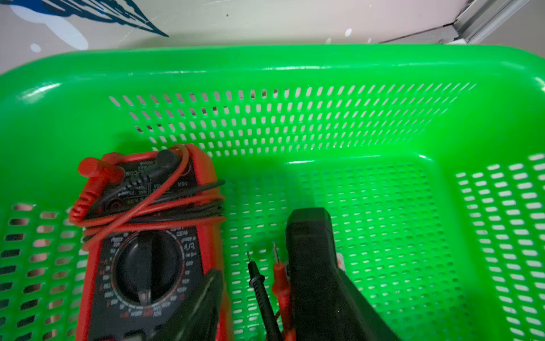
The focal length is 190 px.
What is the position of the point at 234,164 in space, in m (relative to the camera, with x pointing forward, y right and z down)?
(0.178, -0.035, -0.005)

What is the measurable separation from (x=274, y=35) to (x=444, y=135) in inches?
7.89

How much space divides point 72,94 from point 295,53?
12.0cm

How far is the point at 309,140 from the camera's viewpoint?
0.171 meters

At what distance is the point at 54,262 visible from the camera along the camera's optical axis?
14.2 centimetres

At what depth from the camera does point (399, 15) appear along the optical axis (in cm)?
25.7

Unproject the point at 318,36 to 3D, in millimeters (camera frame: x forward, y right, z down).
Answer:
(237, 57, -156)

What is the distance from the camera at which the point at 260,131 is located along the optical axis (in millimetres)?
152

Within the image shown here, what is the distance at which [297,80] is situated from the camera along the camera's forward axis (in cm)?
11.6

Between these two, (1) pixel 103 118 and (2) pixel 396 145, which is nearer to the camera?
(1) pixel 103 118

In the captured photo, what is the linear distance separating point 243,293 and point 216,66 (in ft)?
0.521

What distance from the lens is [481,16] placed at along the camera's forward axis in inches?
11.07

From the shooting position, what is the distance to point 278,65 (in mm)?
106

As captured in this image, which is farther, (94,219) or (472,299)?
(472,299)

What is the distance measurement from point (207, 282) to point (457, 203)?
0.793 feet

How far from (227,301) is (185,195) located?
64mm

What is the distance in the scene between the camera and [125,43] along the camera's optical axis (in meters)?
0.181

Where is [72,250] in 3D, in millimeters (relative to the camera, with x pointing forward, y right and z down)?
(149, -154, 58)

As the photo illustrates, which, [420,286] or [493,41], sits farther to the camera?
[493,41]

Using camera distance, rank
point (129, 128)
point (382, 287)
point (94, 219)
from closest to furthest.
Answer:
point (94, 219) → point (129, 128) → point (382, 287)

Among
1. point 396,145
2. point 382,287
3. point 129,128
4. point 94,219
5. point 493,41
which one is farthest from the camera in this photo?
point 493,41

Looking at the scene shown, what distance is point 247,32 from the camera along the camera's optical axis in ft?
0.671

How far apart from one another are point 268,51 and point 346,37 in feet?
0.663
